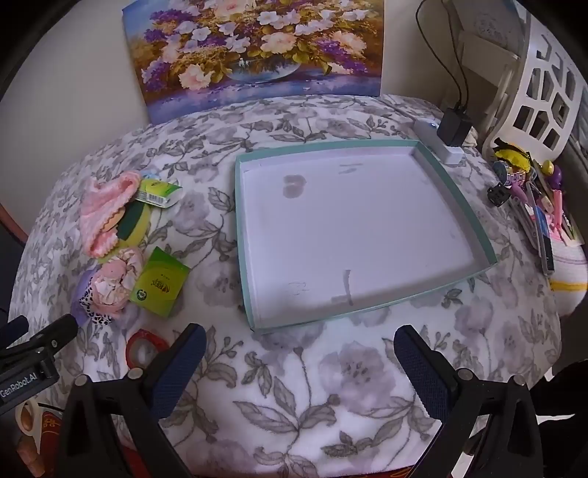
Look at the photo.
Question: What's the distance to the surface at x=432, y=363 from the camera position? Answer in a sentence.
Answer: In this image, the depth of the surface at x=432, y=363 is roughly 6.9 centimeters.

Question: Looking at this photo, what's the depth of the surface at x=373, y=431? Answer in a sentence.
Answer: The camera is separated from the surface at x=373, y=431 by 15.4 centimeters.

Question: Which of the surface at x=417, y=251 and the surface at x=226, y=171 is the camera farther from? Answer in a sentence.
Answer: When the surface at x=417, y=251 and the surface at x=226, y=171 are compared by camera distance, the farther is the surface at x=226, y=171.

